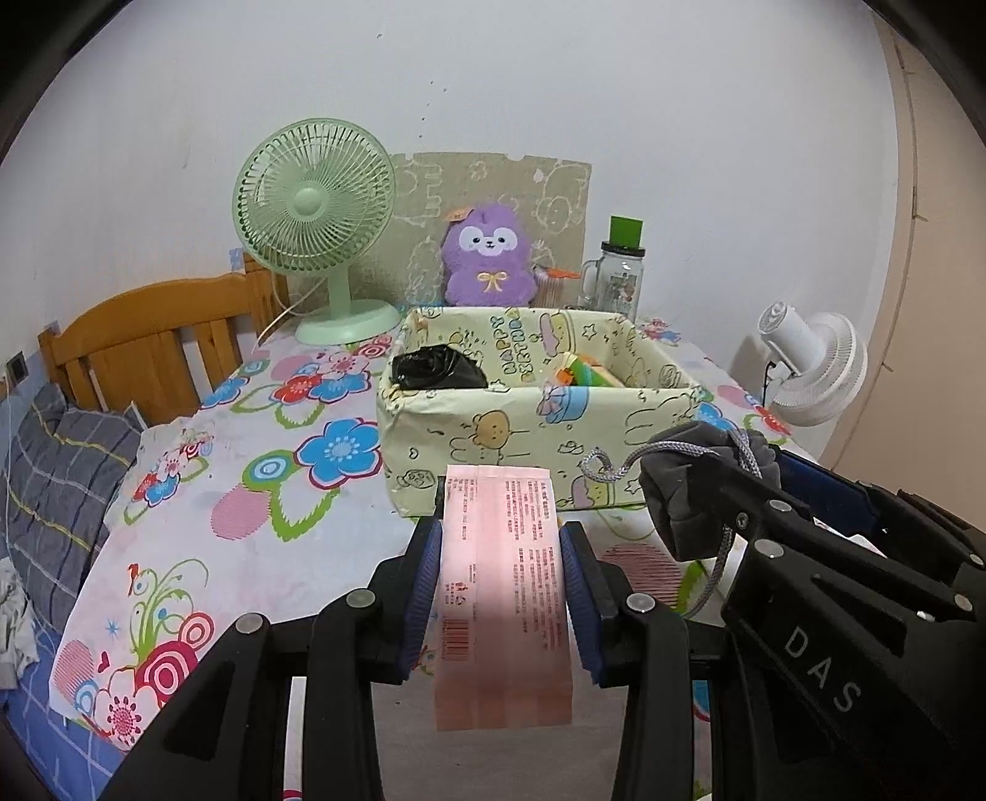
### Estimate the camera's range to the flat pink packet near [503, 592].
4.2 inches

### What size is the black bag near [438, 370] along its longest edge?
1.9 inches

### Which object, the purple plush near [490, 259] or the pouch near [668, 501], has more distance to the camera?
the purple plush

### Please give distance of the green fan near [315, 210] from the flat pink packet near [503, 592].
17.9 inches

